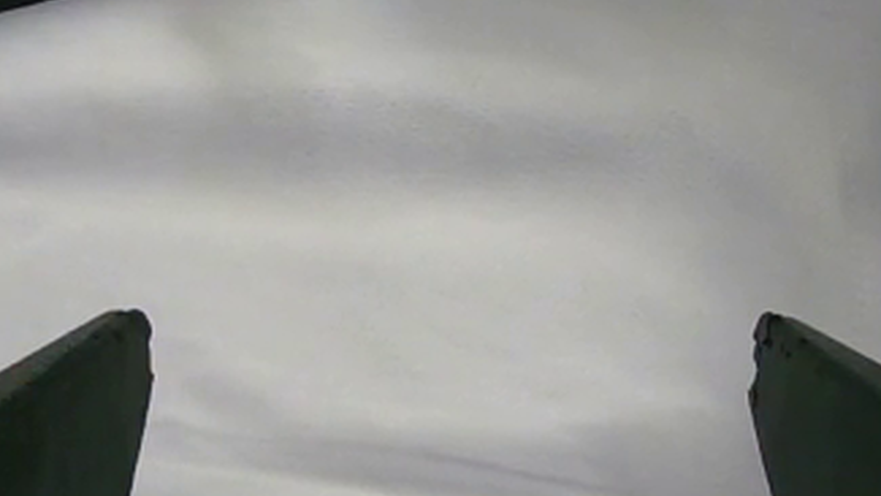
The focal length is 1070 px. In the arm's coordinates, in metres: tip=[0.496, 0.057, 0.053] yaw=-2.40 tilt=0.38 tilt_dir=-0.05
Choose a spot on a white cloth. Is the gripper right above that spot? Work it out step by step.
White cloth: pixel (454, 188)
Going straight down, the gripper lands at: (510, 183)
Gap right in the picture ≈ -0.010 m
Gap up in the picture ≈ -0.003 m
Picture right, in the arm's axes = (cos(yaw), sin(yaw)) = (cos(-2.40), sin(-2.40)) = (-0.737, -0.675)
Picture up, in the arm's axes = (-sin(yaw), cos(yaw)) = (0.675, -0.737)
Move = gap right * picture right + gap up * picture up = -0.010 * (-0.737, -0.675) + (-0.003) * (0.675, -0.737) = (0.005, 0.009) m
New position = tip + move = (0.496, 0.057) + (0.005, 0.009) = (0.501, 0.066) m
Length of the move = sqrt(0.005^2 + 0.009^2) = 0.010 m
Lined up (within 0.02 m)? 0.010 < 0.02, so yes
